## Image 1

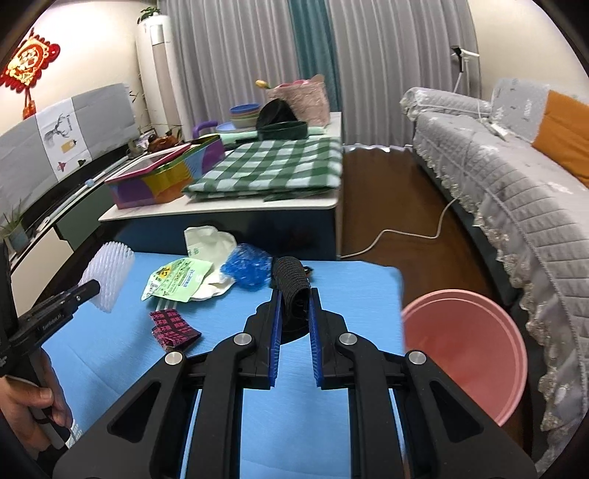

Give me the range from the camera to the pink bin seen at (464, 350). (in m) 0.313 m.
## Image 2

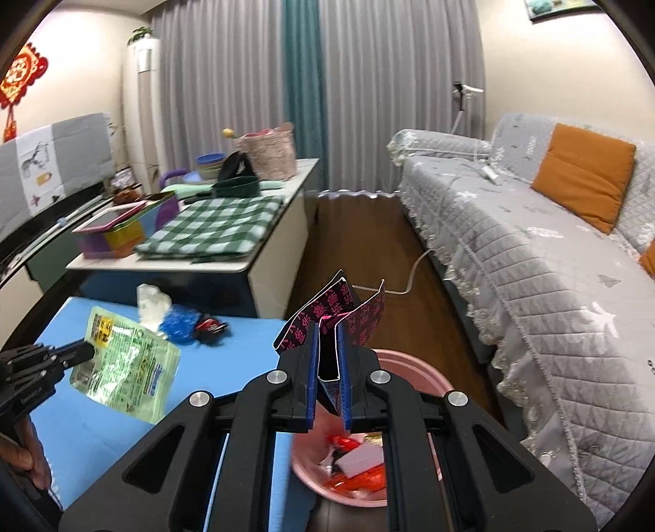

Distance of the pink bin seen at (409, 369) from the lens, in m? 0.367 m.
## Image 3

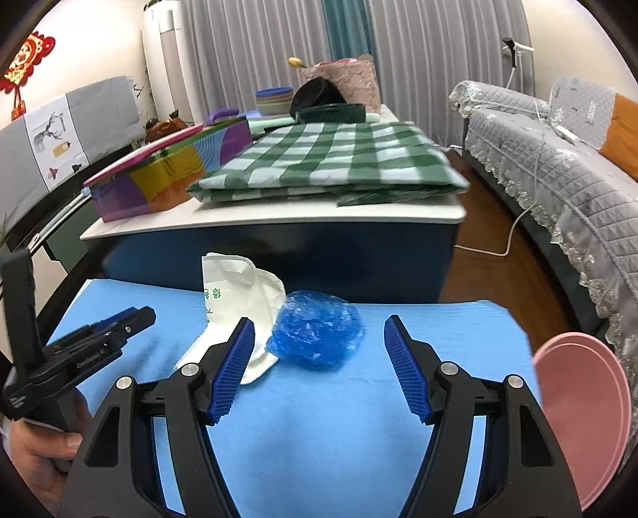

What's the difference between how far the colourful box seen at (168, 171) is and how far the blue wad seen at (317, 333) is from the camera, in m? 0.057 m.
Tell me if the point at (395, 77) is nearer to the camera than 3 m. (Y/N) Y.
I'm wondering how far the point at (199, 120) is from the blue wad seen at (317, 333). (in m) 2.064 m.
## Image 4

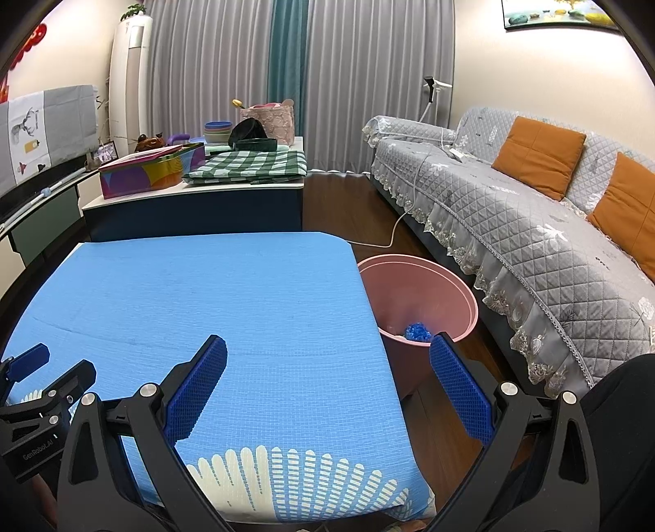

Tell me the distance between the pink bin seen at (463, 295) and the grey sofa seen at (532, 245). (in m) 0.236 m.
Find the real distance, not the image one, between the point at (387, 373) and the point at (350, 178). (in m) 2.122 m.
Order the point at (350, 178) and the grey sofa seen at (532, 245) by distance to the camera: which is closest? The grey sofa seen at (532, 245).
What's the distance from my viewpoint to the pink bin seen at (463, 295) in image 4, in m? 0.448 m.
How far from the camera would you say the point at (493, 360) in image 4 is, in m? 0.597 m.
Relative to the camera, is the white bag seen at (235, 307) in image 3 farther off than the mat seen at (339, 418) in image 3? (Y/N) Y.
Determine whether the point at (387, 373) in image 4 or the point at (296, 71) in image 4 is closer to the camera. The point at (387, 373) in image 4.
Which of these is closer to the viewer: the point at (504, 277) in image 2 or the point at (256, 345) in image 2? The point at (256, 345) in image 2.
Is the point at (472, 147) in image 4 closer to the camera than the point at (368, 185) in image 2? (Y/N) Y.
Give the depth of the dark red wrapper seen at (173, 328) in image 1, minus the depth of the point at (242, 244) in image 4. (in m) -0.202 m.
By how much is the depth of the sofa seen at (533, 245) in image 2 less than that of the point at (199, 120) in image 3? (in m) 1.176 m.
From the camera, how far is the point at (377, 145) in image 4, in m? 1.602 m.
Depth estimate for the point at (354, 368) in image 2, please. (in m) 0.083 m.
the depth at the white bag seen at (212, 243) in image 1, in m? 0.361 m.
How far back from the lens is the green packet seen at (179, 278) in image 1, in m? 0.323 m.
